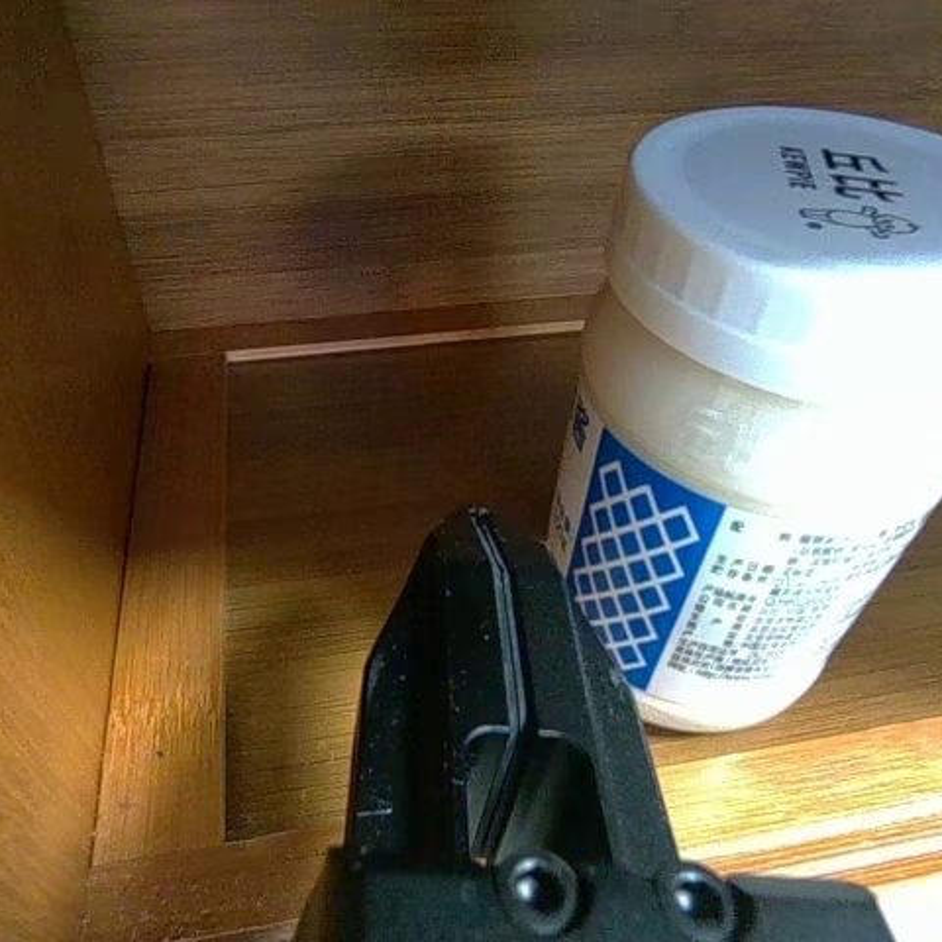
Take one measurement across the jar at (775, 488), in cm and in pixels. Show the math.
Actual size ≈ 11.4 cm
Opposite edges: (708, 730), (877, 121)
Apparent size = √((877 − 708)² + (730 − 121)²) = 632 px
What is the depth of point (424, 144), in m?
0.246
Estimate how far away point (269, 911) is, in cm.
13.5
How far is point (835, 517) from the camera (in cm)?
11.2
